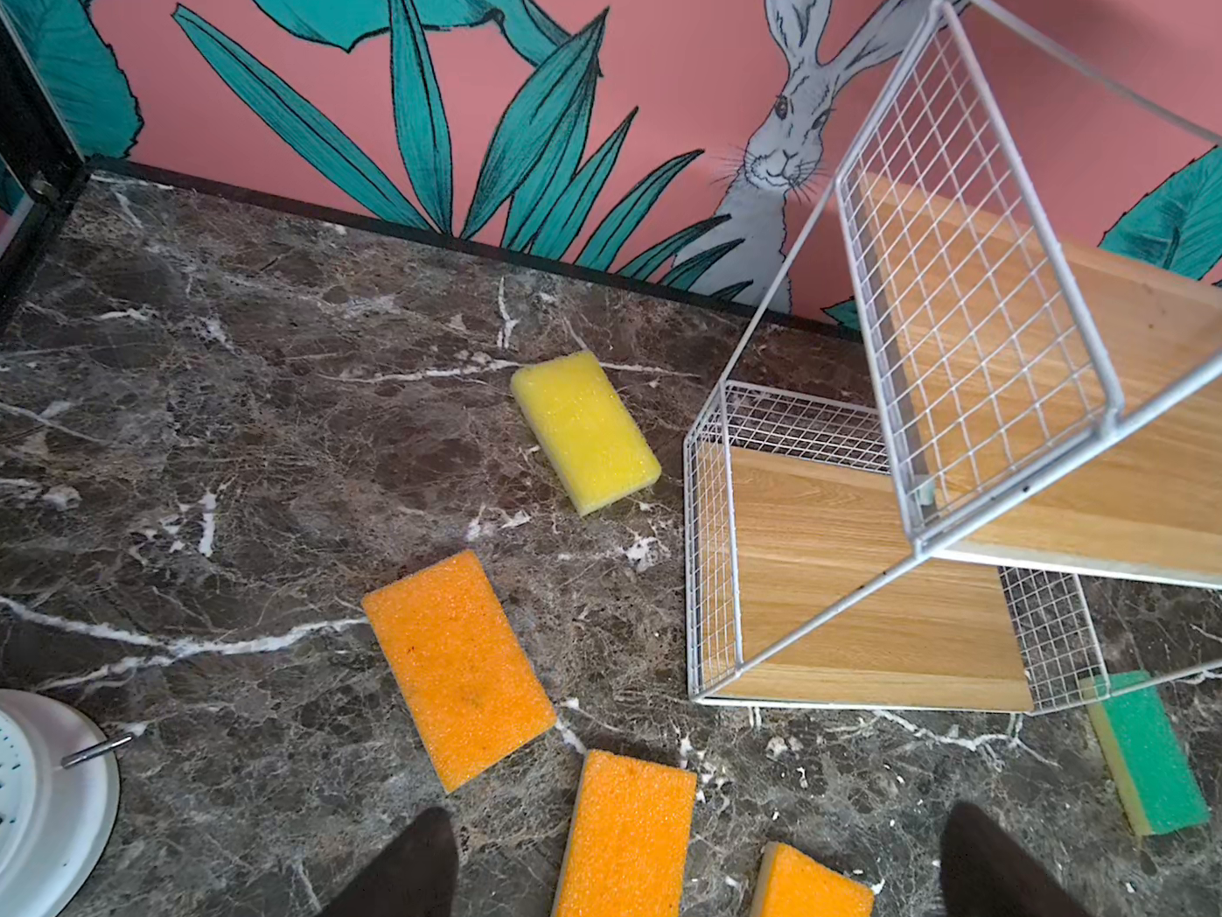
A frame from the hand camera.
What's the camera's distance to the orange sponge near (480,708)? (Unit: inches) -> approximately 13.4 in
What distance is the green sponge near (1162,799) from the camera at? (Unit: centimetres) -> approximately 48.3 cm
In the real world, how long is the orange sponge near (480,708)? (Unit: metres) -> approximately 0.114 m
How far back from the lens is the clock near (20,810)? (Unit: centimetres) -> approximately 23.7 cm
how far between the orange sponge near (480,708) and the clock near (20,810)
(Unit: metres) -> approximately 0.181 m
